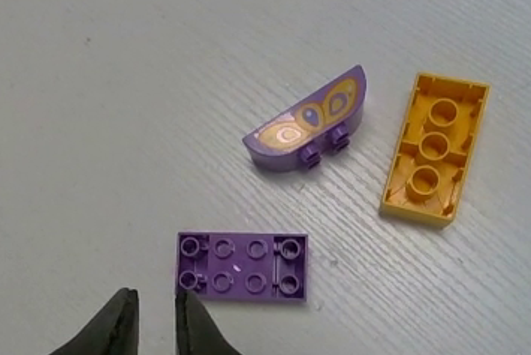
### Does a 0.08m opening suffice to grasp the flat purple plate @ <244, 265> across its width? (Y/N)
Y

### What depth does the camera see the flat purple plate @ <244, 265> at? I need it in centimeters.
28.1cm

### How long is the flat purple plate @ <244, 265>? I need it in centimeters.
6.4cm

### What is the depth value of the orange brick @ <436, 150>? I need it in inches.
10.8in

